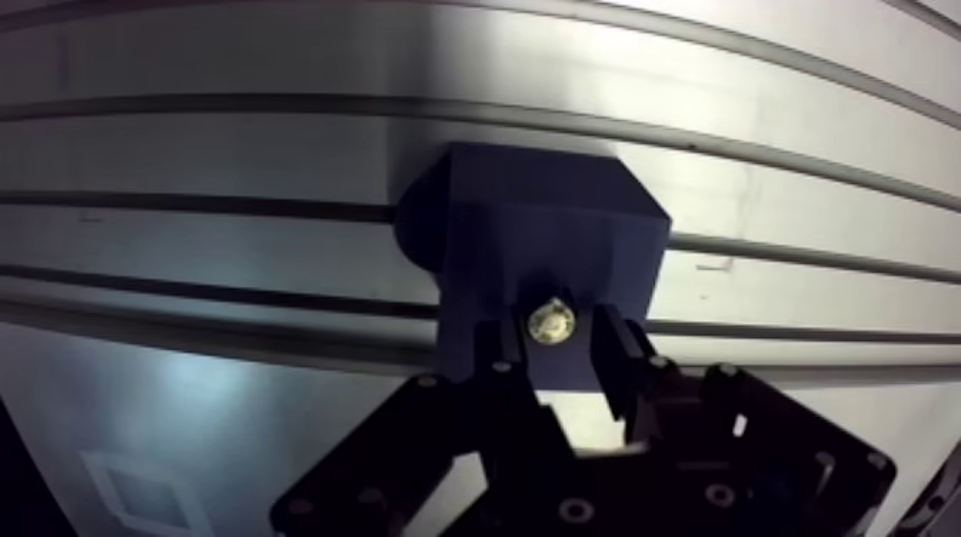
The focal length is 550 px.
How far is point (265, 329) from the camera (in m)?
0.276
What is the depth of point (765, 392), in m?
0.120
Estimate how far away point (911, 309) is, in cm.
27.1
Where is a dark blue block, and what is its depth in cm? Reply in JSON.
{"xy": [532, 224], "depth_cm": 16.9}
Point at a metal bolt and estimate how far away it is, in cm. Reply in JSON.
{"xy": [552, 322], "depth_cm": 17.6}
